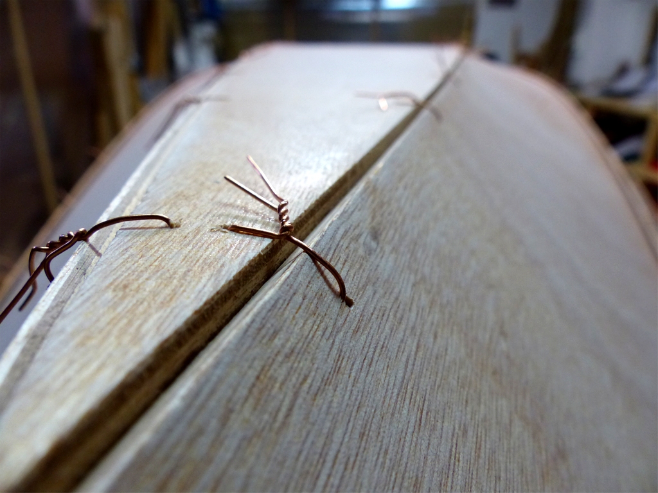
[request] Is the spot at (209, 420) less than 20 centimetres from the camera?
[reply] Yes
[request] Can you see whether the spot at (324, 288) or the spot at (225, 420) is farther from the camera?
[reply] The spot at (324, 288)
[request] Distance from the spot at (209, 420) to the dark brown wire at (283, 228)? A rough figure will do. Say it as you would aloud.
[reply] Five centimetres
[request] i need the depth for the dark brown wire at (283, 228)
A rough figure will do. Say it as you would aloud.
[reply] Fifteen centimetres
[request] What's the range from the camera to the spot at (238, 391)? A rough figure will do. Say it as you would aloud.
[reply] Thirteen centimetres
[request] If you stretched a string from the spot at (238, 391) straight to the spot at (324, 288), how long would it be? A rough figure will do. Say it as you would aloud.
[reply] Three centimetres
